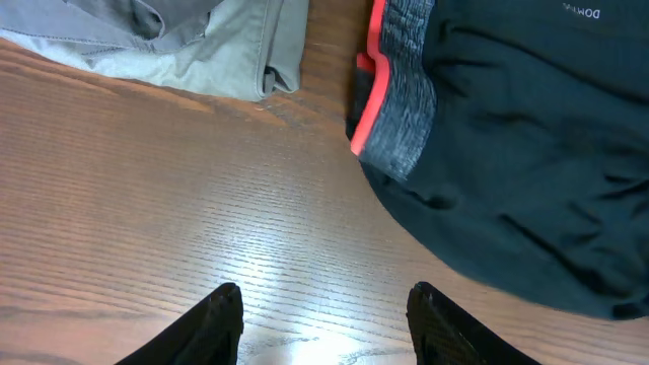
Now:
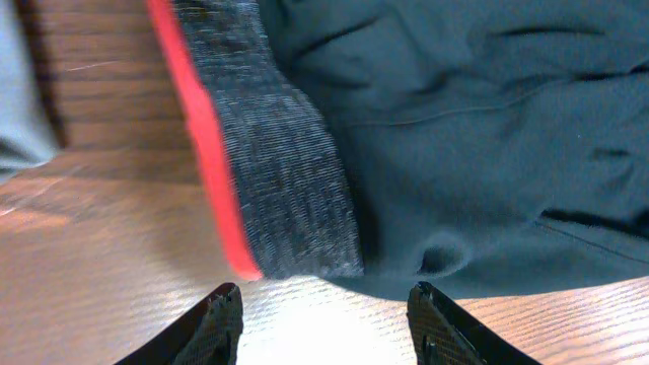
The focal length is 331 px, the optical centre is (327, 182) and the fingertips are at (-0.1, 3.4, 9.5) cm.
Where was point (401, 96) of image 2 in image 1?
[483, 112]
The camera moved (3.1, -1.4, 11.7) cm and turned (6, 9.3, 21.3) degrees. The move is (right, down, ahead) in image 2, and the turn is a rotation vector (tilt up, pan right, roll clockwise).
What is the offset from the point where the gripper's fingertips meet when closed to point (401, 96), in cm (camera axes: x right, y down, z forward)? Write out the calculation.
Same point in image 1: (483, 112)
Lens distortion: too large to triangulate
Estimated depth ≈ 19.0 cm
Right of the camera = (x − centre x) × depth ÷ focal length = (401 − 327) × 19.0 ÷ 331 = 4.2 cm
Down from the camera = (y − centre y) × depth ÷ focal length = (96 − 182) × 19.0 ÷ 331 = -4.9 cm
Offset = (right, down, depth) − fingertips = (4.2, -4.9, 19.0) − (-0.1, 3.4, 9.5) = (4.3, -8.3, 9.5) cm
Would closing now pinch that exact spot? no
